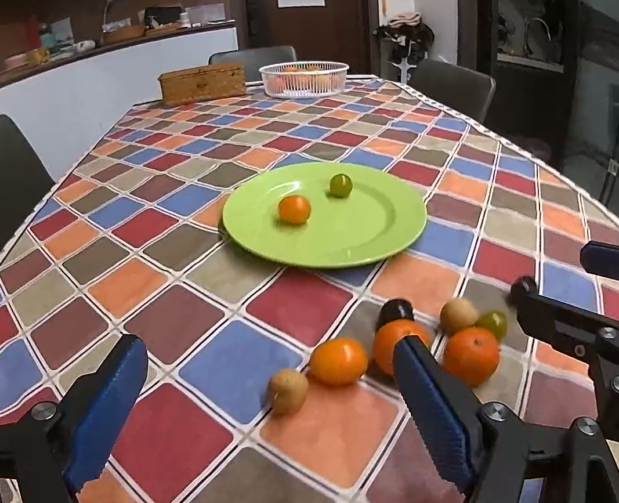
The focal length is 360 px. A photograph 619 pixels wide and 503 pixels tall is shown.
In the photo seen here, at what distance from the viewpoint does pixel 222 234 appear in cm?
37.0

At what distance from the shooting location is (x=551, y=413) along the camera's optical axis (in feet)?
0.620

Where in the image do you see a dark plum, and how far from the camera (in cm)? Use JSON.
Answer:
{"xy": [396, 312], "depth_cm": 25.2}

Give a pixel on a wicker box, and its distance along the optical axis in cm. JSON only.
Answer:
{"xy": [202, 83], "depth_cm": 91.7}

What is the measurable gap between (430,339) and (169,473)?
202 mm

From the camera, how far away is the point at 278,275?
0.317 metres

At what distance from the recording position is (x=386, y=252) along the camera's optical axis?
0.308 m

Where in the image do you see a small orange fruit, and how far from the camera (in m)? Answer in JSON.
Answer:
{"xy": [294, 209], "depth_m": 0.362}

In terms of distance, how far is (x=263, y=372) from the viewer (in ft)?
0.771

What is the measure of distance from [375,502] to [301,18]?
260.9 cm

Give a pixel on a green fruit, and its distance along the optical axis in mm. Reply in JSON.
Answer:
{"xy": [339, 184], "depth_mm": 413}

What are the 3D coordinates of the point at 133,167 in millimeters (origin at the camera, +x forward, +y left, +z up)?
(555, 303, 147)

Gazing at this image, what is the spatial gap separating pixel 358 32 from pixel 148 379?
104.22 inches

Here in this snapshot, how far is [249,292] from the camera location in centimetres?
30.0

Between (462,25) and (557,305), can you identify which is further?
(462,25)

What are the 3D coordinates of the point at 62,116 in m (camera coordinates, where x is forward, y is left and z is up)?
(1.272, 1.123, 0.629)

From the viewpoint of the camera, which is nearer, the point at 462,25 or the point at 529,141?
the point at 462,25

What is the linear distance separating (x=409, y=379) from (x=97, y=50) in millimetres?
2219

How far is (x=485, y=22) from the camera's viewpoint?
1.560m

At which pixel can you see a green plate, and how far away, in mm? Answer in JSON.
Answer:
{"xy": [367, 250], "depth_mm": 319}

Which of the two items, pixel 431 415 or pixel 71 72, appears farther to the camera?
pixel 71 72

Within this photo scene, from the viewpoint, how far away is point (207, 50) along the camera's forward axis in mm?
1722
